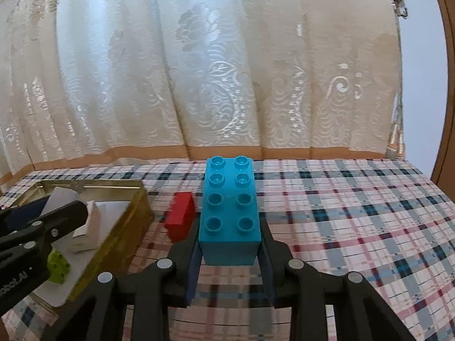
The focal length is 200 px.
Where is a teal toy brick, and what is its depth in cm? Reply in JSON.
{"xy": [230, 226], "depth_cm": 10.0}
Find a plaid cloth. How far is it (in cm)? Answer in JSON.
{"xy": [375, 217], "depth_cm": 21.9}
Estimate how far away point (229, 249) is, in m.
0.100
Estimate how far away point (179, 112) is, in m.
0.366
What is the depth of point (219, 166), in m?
0.129
